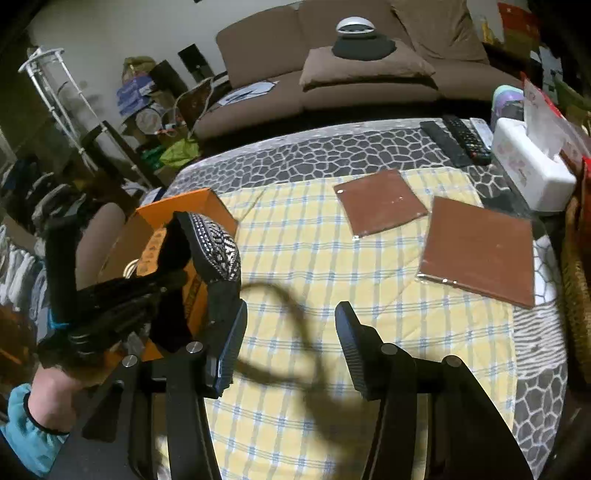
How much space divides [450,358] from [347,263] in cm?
22.0

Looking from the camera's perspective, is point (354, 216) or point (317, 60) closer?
point (354, 216)

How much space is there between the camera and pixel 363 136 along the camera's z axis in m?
0.44

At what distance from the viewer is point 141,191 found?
3.622 feet

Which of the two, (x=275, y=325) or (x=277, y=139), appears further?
(x=277, y=139)

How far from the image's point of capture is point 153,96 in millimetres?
1212

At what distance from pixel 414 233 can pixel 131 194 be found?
1386mm

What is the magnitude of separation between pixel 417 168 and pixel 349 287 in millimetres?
244

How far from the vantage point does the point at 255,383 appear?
22.8 cm

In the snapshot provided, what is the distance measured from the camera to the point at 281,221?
0.36 m

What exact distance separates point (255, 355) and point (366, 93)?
927mm

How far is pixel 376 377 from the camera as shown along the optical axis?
0.06 metres

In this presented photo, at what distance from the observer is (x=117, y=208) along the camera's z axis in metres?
0.82

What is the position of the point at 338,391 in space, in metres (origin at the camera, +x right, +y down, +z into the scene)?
(0.051, 0.150, 0.196)

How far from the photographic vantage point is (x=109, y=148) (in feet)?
3.92

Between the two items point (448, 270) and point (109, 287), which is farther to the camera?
point (448, 270)

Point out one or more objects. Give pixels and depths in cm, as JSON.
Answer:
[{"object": "brown sofa", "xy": [363, 95], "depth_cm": 71.9}]

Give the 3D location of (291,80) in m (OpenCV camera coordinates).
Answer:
(0.012, -0.837, 0.937)
